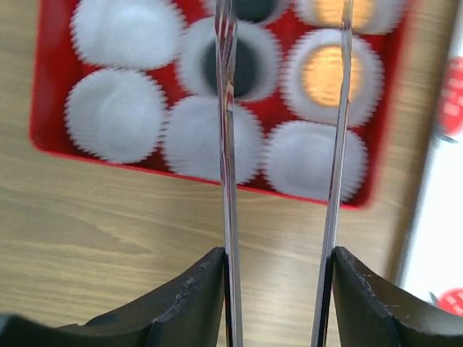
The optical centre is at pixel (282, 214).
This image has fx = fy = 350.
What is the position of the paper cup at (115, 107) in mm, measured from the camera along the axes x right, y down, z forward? (-137, -88, 282)
